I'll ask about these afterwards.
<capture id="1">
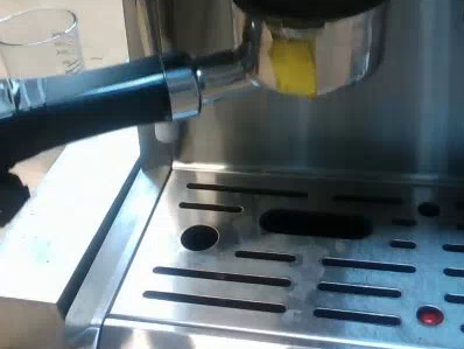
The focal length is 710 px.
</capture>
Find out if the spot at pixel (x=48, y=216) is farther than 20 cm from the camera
yes

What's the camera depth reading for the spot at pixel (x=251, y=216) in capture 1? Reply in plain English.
Approximately 36.2 cm.

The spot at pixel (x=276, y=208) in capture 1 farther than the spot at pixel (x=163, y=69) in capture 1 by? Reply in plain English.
I'd say 10.2 cm.

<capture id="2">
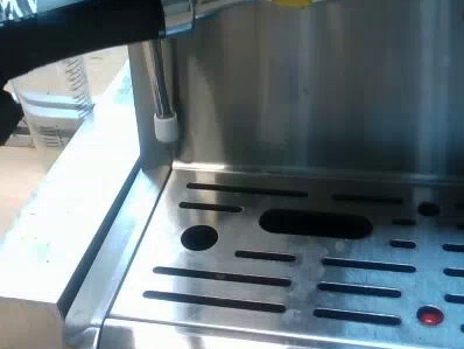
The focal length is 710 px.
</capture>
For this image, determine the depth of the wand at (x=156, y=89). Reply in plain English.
36.6 cm or so.

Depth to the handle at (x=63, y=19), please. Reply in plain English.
24.9 cm.

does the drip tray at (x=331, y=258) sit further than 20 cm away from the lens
yes

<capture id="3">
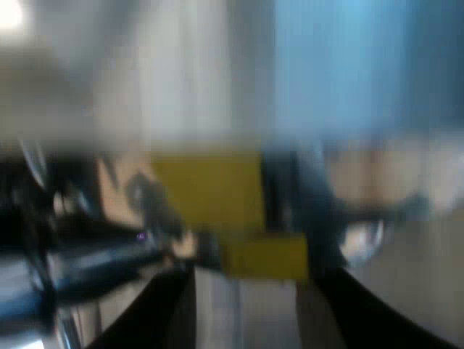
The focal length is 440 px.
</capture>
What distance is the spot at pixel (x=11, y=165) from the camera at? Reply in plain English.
That's 14.7 cm.

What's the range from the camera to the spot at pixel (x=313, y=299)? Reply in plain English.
9.3 cm from the camera.

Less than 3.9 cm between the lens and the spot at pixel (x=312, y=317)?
no

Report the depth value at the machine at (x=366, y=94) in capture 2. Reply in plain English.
The machine at (x=366, y=94) in capture 2 sits about 35.0 cm away.

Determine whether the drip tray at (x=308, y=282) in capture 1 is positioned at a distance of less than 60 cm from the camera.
yes

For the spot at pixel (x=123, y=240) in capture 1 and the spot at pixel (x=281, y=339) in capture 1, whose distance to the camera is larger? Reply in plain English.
Farther: the spot at pixel (x=123, y=240) in capture 1

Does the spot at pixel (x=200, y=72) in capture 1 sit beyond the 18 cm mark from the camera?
yes

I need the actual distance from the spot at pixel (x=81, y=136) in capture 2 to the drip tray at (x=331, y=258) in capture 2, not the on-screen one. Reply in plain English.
Close to 19.1 cm.

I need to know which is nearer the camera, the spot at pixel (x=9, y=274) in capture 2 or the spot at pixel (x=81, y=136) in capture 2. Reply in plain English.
The spot at pixel (x=9, y=274) in capture 2 is closest.

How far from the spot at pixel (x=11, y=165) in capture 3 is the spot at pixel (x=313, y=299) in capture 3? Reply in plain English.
~10.9 cm

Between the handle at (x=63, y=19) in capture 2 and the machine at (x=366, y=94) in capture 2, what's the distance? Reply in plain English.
That's roughly 16.2 cm.

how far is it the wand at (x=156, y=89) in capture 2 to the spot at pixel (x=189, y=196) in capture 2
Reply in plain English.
About 5.9 cm apart.

